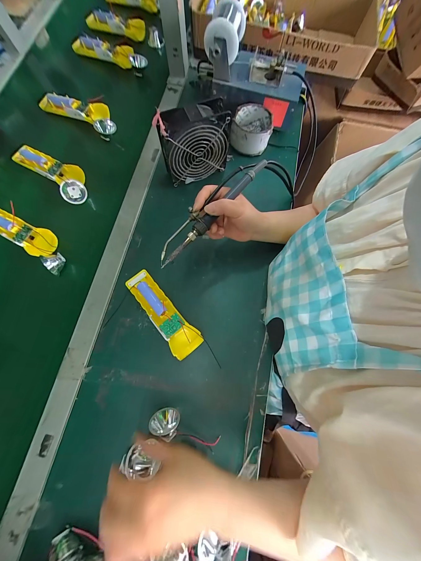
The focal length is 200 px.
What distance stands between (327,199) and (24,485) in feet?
2.01

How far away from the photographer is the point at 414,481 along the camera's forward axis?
0.398 feet

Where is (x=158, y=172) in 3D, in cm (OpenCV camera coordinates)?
(-11.1, -23.2, 43.7)

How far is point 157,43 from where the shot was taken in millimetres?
532

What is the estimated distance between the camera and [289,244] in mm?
308

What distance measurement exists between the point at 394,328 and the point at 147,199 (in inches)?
16.77

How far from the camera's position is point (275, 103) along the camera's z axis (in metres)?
0.43

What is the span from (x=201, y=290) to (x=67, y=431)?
0.30 m

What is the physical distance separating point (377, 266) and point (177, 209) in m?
0.35

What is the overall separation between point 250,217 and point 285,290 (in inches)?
4.59

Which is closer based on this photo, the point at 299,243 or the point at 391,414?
the point at 391,414

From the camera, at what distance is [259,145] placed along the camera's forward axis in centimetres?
43.9

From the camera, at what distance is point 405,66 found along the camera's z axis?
0.63 m

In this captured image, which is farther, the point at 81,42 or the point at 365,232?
the point at 81,42

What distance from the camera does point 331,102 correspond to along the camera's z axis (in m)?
0.81

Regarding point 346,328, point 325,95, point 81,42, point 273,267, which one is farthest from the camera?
point 325,95

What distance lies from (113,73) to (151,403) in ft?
2.58

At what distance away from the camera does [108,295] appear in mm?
362

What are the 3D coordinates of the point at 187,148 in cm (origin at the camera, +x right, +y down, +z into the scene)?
(-4.1, -23.4, 36.0)

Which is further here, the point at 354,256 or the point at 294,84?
the point at 294,84

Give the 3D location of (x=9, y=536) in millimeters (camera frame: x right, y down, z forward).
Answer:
(-269, 342, 273)

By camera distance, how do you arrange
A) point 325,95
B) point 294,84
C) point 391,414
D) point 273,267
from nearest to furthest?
point 391,414, point 273,267, point 294,84, point 325,95

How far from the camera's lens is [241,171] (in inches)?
11.86
